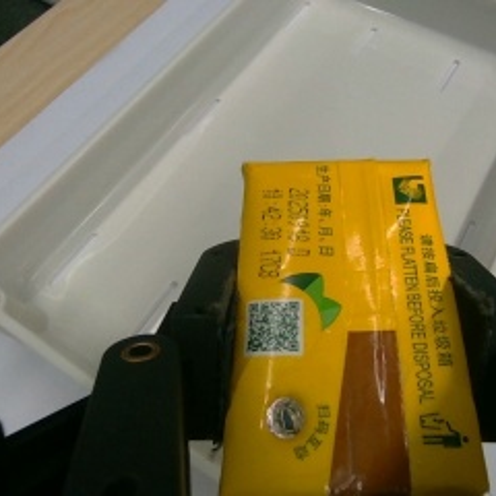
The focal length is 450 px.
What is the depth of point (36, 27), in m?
0.354
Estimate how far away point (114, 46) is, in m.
0.342
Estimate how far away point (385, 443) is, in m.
0.074
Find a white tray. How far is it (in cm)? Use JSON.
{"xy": [441, 79], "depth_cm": 29.6}
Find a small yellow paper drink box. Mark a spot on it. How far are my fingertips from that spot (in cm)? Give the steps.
Where the fingertips would meet: at (331, 278), depth ~ 11.4 cm
Small yellow paper drink box: at (352, 422), depth ~ 7.5 cm
Ahead = object depth - fingertip depth = 7.5 - 11.4 = -3.9 cm
Right of the fingertips ~ 0.0 cm
Down from the fingertips ~ 2.2 cm
Distance = sqrt(ahead**2 + right**2 + down**2) = sqrt((-3.9)**2 + 0.0**2 + 2.2**2) = 4.5 cm
